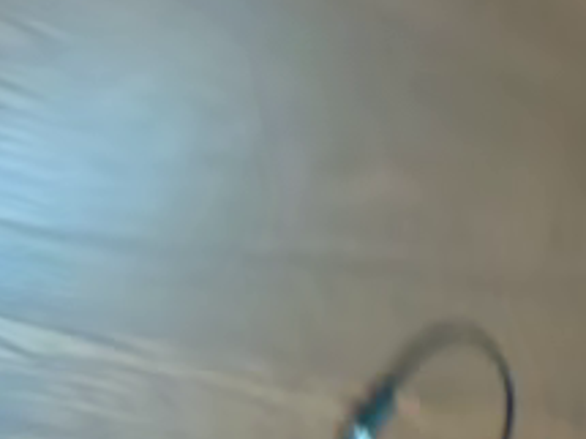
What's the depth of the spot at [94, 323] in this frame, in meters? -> about 0.428m
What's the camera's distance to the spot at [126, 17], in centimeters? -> about 42.7cm
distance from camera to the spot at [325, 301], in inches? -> about 19.4in
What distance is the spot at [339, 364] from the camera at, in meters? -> about 0.499m
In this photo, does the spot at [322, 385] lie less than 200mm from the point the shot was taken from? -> no
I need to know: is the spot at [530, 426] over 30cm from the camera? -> yes
